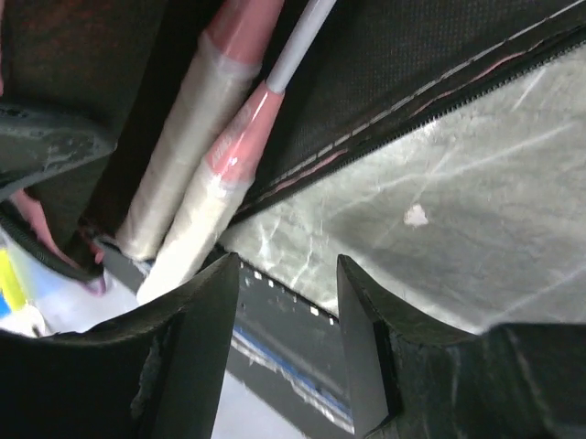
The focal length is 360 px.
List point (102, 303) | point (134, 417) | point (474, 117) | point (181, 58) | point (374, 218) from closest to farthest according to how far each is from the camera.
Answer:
point (134, 417) → point (474, 117) → point (374, 218) → point (181, 58) → point (102, 303)

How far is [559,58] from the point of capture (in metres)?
0.094

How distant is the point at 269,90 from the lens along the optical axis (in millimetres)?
131

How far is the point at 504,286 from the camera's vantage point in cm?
12.7

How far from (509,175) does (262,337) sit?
0.180 m

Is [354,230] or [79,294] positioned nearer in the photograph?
[354,230]

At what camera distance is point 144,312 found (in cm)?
8.6

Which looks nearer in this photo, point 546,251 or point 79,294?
point 546,251

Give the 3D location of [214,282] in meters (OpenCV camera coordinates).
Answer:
(-0.026, 0.020, 0.109)

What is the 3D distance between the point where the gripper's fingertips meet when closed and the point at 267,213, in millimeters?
47

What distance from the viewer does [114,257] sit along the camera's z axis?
333 mm

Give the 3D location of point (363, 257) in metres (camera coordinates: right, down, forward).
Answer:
(0.029, 0.018, 0.161)

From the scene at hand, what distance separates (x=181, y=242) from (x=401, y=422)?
159 millimetres

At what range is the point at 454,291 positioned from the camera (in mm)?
140

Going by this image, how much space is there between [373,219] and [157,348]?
0.105 meters

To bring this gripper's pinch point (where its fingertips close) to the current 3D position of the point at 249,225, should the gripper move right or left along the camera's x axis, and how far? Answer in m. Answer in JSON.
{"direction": "left", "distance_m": 0.023}

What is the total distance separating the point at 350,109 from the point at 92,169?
0.312 feet

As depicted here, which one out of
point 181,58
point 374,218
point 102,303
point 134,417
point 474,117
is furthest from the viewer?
point 102,303

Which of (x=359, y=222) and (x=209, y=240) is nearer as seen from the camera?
(x=359, y=222)

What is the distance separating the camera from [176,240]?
199 millimetres

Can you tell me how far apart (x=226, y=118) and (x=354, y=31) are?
0.061 meters

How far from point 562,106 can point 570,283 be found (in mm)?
56

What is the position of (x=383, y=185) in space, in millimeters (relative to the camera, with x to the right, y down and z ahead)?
(33, -13, 141)

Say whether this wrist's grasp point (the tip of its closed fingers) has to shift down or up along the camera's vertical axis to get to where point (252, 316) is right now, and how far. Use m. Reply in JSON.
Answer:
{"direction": "down", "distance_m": 0.047}

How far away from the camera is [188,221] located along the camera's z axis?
183 millimetres

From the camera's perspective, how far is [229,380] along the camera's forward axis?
29.1 centimetres

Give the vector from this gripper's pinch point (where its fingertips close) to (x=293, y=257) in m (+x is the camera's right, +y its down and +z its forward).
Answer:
(0.002, 0.003, 0.042)
